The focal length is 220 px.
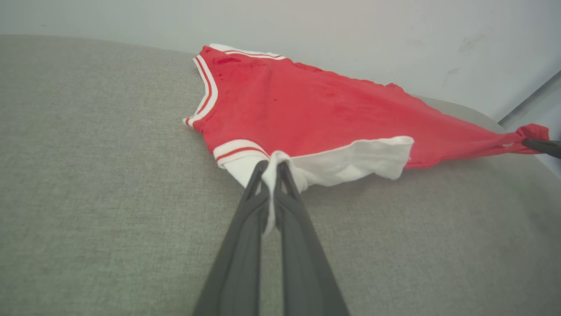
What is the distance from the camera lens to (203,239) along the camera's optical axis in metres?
0.156

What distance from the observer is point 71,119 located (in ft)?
0.641

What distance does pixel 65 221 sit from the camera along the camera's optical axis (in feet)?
0.459

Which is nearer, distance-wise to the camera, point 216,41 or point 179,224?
point 179,224

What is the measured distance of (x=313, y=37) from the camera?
0.546 meters

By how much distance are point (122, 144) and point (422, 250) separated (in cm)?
29.7

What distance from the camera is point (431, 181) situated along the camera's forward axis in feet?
0.865

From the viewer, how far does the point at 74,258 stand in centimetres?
12.9

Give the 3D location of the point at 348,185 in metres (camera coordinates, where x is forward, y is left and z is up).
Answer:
(0.224, -0.072, -0.036)

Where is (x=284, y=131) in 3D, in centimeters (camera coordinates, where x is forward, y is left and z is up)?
(24.7, -0.6, 2.2)

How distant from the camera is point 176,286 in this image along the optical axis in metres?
0.135

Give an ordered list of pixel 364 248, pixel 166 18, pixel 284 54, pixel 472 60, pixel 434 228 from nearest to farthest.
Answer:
pixel 364 248 < pixel 434 228 < pixel 166 18 < pixel 284 54 < pixel 472 60

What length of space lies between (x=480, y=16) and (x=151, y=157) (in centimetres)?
85.4

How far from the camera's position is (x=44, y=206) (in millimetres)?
142

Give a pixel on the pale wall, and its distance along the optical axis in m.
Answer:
(351,26), 0.540 m

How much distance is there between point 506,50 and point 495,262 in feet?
2.604

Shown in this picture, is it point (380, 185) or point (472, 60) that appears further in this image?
point (472, 60)

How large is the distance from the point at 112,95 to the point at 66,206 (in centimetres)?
13.4
